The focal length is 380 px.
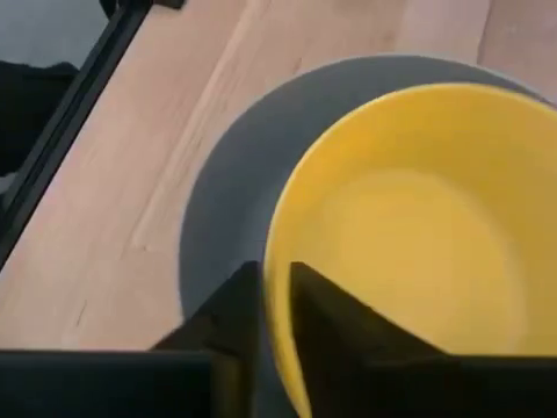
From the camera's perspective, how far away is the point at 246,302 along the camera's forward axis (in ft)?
0.25

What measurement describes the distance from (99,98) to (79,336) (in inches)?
5.33

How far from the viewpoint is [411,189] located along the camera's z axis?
0.490 ft

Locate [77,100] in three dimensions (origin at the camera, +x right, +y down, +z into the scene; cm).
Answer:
(-12.1, -6.5, 21.5)

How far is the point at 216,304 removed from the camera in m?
0.07

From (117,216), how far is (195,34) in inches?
4.93

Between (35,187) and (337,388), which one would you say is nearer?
(337,388)

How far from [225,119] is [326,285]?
0.485 feet

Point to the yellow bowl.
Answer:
[421, 232]

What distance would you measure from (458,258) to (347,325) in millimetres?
97

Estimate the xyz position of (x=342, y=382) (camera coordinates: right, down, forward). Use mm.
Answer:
(11, 30, 65)

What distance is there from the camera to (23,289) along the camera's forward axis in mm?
179

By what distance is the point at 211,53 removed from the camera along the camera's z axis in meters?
0.23

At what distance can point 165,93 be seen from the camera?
8.58 inches

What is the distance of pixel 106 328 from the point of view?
6.88 inches

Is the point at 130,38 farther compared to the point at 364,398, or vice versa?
the point at 130,38

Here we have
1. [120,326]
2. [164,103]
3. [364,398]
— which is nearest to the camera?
[364,398]

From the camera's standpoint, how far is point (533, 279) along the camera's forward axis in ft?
0.47
